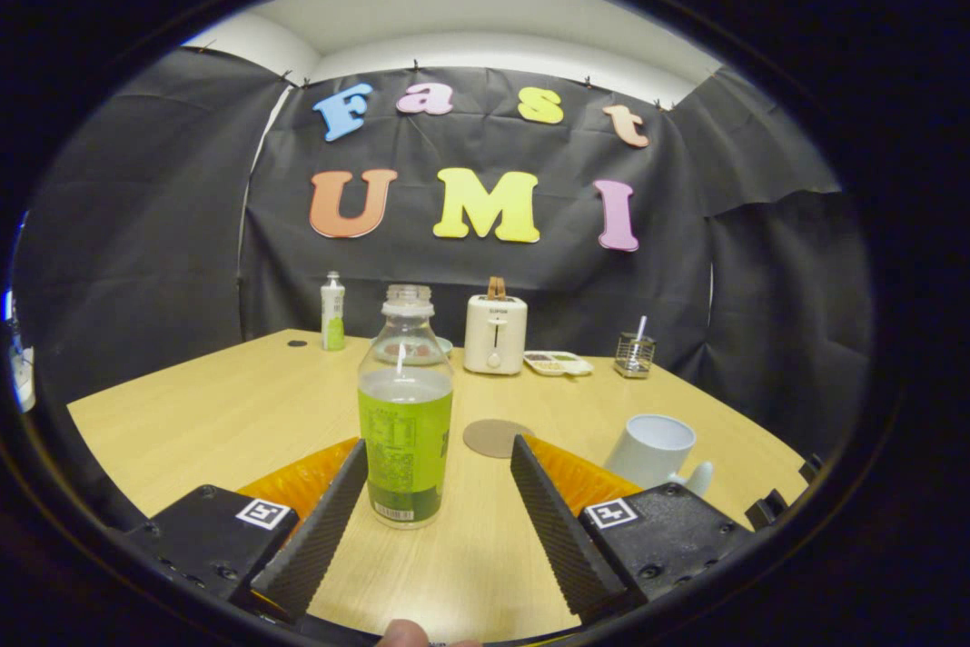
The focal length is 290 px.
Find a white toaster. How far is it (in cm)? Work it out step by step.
Pixel: (495, 333)
Edge pixels: (466, 332), (525, 336)
Size in pixels = sqrt((525 - 466)**2 + (336 - 332)**2) = 59 px
Physical size ~ 11.9 cm
Depth = focal length * physical size / size in pixels = 290 * 11.9 / 59 = 58.5 cm
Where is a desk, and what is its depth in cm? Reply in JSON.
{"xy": [216, 420], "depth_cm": 26.4}
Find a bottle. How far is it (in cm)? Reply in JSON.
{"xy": [405, 414], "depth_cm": 15.0}
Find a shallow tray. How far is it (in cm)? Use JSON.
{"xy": [559, 363], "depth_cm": 62.7}
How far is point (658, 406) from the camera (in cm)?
40.5
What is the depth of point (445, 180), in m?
0.865
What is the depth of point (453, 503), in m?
0.211
